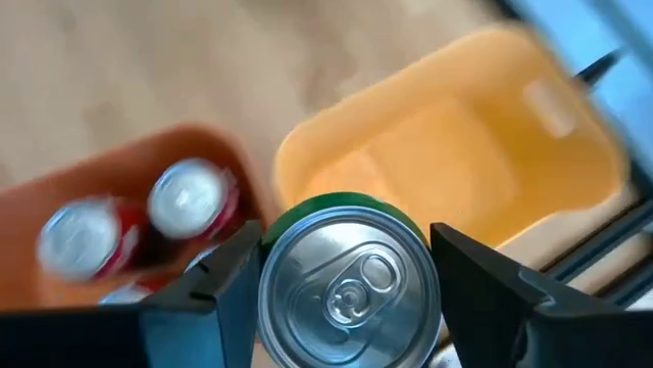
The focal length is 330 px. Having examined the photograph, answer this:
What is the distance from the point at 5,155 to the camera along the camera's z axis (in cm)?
38.0

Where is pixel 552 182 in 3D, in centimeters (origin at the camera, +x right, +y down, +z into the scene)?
(24.2, -0.2, 35.2)

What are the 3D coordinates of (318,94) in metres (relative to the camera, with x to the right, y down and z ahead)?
(-0.010, -0.111, 0.409)

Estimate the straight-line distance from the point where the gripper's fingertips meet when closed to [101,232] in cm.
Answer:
24.2

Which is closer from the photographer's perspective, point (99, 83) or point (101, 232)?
point (101, 232)

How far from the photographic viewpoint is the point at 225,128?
0.40 meters

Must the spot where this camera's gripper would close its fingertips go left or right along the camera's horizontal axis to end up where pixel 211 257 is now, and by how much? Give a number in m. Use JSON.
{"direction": "left", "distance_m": 0.038}

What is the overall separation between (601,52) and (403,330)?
52.1 cm

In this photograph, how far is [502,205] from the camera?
384mm

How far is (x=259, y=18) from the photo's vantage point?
1.390ft

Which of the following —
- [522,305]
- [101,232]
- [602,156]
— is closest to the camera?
[522,305]

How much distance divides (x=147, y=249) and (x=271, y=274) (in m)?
0.27

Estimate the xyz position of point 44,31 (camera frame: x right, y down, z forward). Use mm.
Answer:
(-352, -191, 408)

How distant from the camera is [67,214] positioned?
0.26m

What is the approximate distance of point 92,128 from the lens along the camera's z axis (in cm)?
39.0

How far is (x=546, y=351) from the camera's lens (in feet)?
0.18

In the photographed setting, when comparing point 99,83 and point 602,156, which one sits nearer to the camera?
point 602,156

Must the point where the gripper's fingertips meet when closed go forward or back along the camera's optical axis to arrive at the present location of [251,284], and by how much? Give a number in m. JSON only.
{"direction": "back", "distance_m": 0.038}

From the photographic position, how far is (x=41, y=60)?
402 mm

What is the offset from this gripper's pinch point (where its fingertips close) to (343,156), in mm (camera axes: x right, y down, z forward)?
(9, -51, 276)

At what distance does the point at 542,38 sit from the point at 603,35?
3.37 inches

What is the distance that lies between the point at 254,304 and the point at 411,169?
343 mm

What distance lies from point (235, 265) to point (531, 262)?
0.40 m

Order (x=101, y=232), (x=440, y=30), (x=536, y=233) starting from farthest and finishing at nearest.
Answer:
(x=440, y=30)
(x=536, y=233)
(x=101, y=232)

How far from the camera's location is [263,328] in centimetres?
8.7

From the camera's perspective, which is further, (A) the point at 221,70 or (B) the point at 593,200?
(A) the point at 221,70
